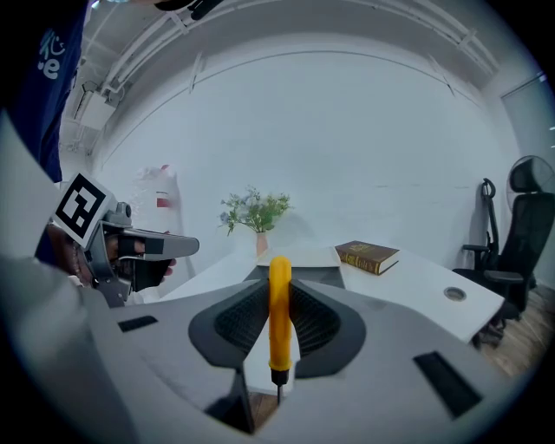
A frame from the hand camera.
Locate the screwdriver with one point. Answer: (279, 312)
How far back from the lens is the spot at pixel (349, 107) (inches)? Answer in a sentence. Answer: The z-distance from the camera to the spot at pixel (349, 107) is 22.4 inches.
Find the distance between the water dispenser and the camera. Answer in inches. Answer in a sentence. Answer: The camera can't see the water dispenser from here.
